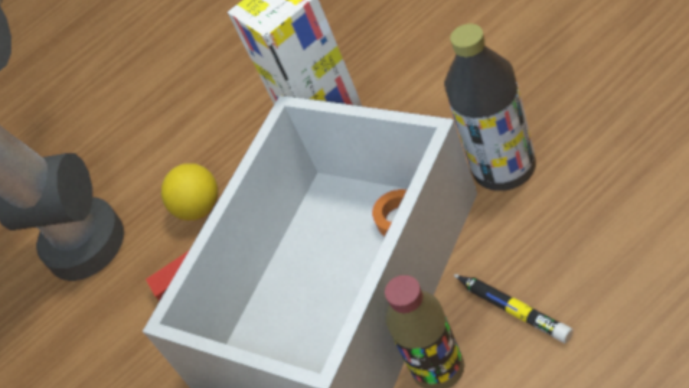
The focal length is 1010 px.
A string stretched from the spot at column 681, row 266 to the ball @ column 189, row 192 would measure 0.51 m.
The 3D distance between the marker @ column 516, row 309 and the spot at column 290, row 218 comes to 0.28 m.
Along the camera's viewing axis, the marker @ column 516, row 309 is 0.97 m out.
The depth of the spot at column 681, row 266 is 0.97 m.
